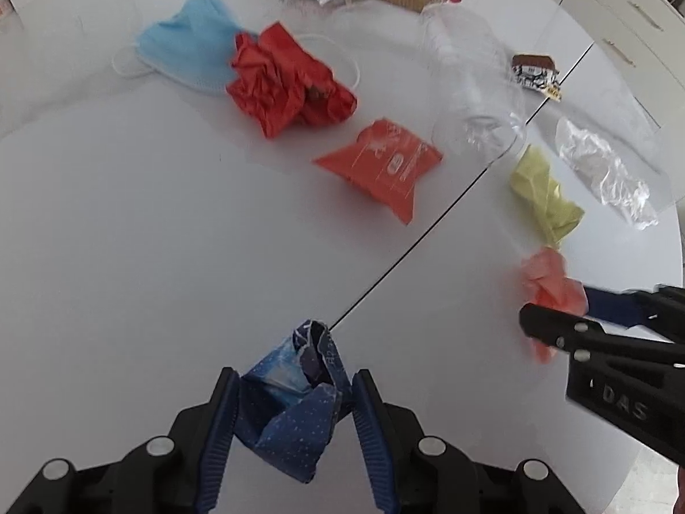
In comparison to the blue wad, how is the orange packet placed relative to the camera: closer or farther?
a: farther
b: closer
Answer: a: farther
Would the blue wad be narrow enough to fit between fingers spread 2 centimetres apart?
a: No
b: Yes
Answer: a: No
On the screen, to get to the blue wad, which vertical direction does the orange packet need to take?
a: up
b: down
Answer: b: down
